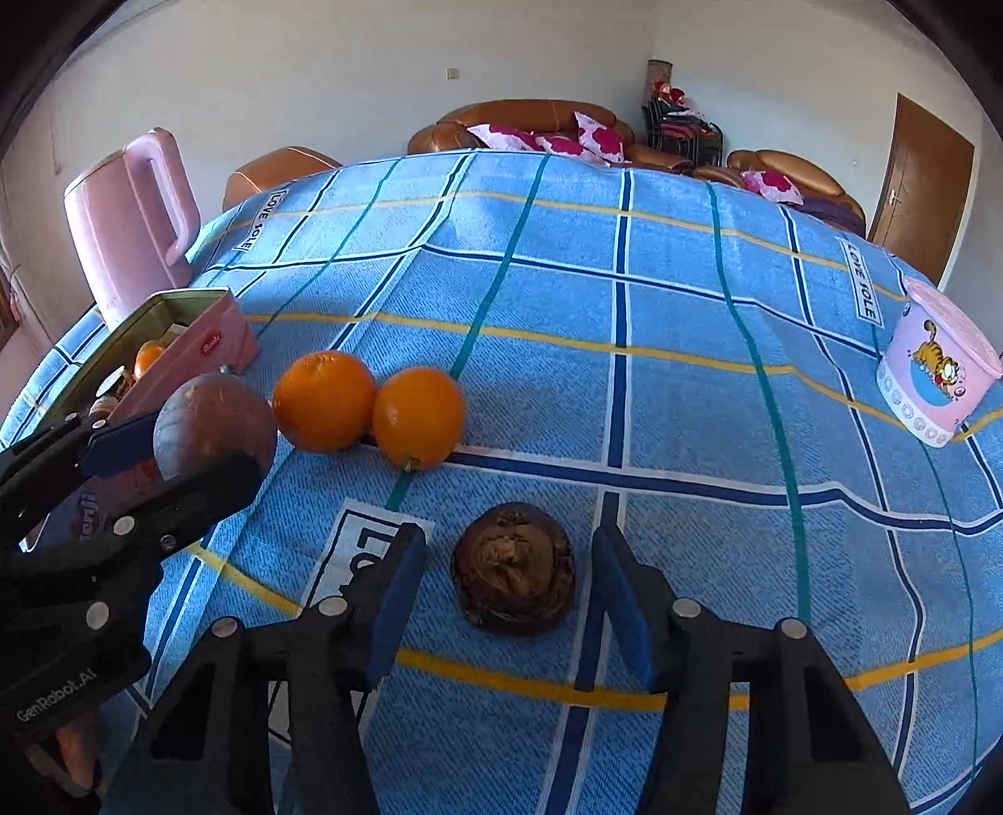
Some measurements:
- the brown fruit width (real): 3.5 cm
